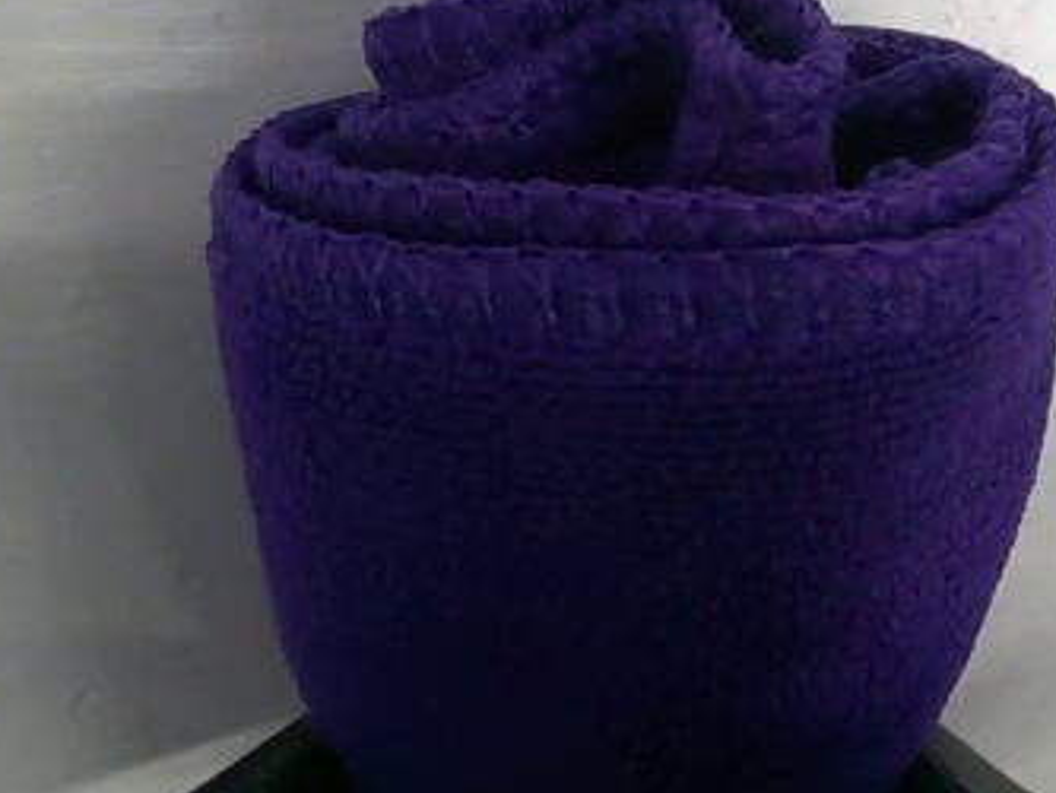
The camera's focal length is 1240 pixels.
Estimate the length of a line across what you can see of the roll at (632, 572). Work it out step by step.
Actual size ≈ 6.0 cm
Opposite edges: (261, 549), (992, 595)
Apparent size = √((992 - 261)² + (595 - 549)²) = 732 px
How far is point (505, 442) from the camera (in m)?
0.083
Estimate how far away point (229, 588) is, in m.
0.142
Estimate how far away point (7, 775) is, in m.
0.139
